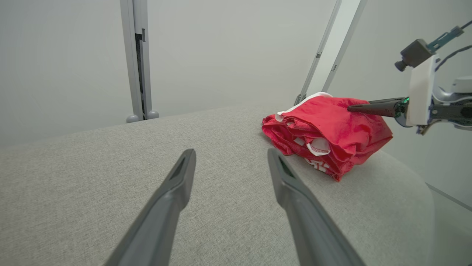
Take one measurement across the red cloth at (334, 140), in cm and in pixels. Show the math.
Actual size ≈ 13.9 cm
Edges: (304, 102), (354, 164)
Size in the image = √((354 - 304)² + (164 - 102)²) = 80 px
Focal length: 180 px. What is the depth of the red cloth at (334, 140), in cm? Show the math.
Distance = focal length × actual size / size in the image = 180 × 13.9 / 80 = 31.3 cm
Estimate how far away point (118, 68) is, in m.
0.51
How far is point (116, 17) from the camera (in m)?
0.45
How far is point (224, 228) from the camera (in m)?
0.19
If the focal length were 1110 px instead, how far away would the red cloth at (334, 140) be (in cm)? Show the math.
Distance = focal length × actual size / size in the image = 1110 × 13.9 / 80 = 192.9 cm
